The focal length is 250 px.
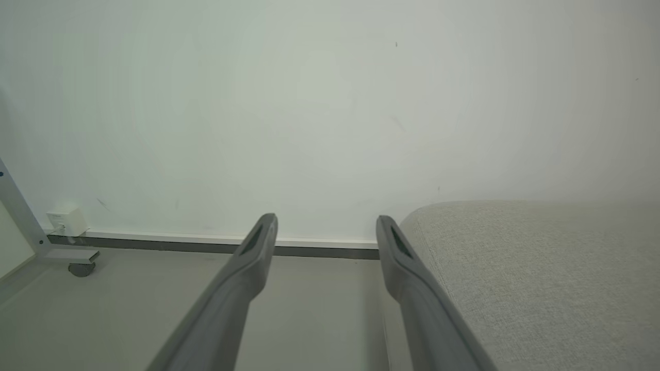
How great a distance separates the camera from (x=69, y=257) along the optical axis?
702 millimetres

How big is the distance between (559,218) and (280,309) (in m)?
0.61

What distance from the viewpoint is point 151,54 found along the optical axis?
560mm

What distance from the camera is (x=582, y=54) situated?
1.615ft

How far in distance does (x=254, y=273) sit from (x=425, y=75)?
0.60m

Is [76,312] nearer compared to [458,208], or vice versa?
[458,208]

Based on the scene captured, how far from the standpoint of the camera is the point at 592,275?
0.25 m

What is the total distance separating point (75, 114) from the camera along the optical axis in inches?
25.10

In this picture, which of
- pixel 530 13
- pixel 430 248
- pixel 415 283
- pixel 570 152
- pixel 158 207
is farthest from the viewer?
pixel 158 207

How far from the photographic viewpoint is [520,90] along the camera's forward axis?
53.9 centimetres

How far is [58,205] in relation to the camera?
78.4 cm

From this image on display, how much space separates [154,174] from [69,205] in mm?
364

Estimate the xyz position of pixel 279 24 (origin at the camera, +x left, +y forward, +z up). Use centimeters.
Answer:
(10.6, 51.8, 38.0)

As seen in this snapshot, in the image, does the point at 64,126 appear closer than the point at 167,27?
No

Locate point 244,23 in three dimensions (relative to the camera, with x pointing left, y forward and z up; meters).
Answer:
(0.180, 0.521, 0.385)

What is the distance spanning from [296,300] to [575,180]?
79.9 centimetres

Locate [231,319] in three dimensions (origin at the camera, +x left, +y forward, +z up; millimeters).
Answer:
(27, 68, -31)

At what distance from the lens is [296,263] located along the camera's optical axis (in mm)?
801

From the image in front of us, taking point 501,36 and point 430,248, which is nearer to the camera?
point 430,248

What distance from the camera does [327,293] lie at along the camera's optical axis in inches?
27.47

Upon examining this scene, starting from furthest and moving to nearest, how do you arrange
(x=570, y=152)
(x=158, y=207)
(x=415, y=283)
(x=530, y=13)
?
1. (x=158, y=207)
2. (x=570, y=152)
3. (x=530, y=13)
4. (x=415, y=283)

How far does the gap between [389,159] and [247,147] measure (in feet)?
1.21

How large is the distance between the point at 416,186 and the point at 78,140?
94.7 centimetres
